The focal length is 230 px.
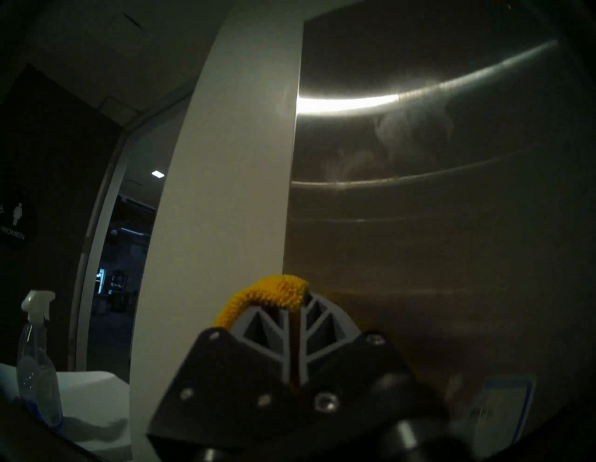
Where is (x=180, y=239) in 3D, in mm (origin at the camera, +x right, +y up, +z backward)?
(-163, -15, -317)

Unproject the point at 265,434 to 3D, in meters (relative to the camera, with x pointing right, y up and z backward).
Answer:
(-0.006, -0.041, -0.039)

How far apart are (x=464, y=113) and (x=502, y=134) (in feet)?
0.10

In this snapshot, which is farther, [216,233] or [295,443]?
[216,233]

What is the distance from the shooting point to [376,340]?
0.07m

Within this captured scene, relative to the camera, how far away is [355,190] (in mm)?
160

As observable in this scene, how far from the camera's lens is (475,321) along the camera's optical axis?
10.5 cm

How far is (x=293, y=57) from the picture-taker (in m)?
0.30

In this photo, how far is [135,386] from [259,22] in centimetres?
72.8

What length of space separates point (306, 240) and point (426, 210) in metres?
0.08

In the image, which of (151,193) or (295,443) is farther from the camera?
(151,193)

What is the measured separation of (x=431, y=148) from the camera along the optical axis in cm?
14.2

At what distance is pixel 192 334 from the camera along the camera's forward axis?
251 mm

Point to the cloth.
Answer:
[277, 288]

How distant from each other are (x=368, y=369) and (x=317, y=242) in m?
0.11

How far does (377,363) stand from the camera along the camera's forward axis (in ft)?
0.20

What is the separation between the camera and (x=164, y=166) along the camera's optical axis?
262.2 cm

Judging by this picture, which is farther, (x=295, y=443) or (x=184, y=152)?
(x=184, y=152)
